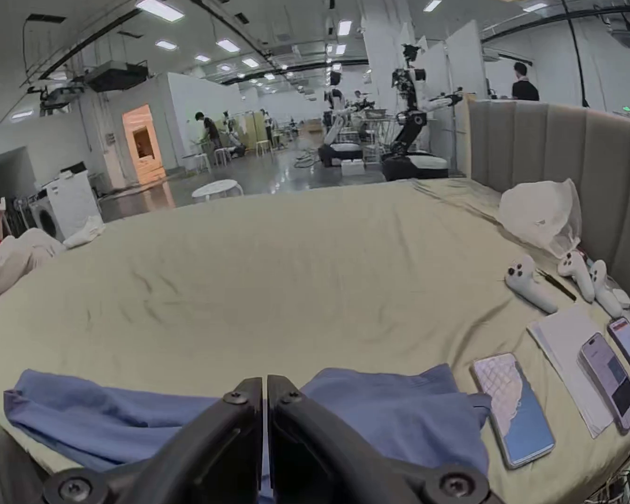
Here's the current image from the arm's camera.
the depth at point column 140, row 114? 5.80 m
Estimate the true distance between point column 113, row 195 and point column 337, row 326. 7.62 m
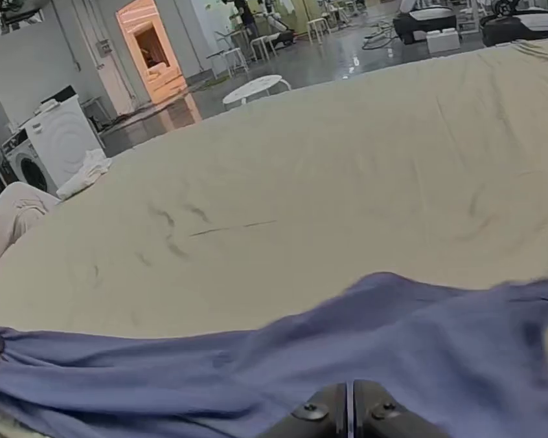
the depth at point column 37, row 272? 0.77 m
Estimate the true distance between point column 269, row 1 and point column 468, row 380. 7.46 m
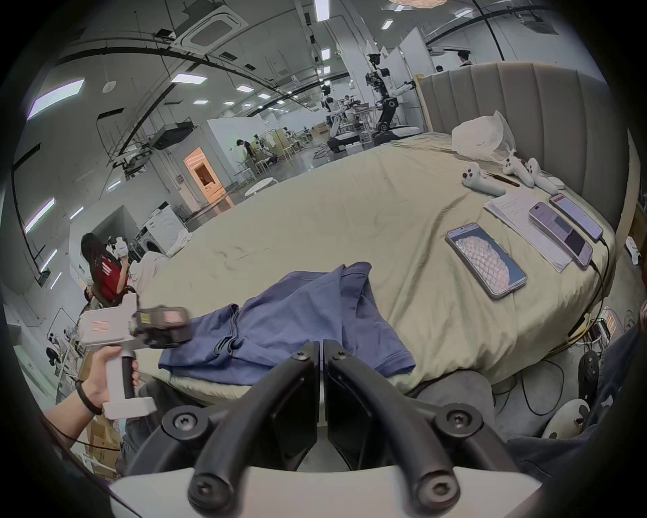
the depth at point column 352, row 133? 3.44 m
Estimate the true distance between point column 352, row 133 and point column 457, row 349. 4.31 m
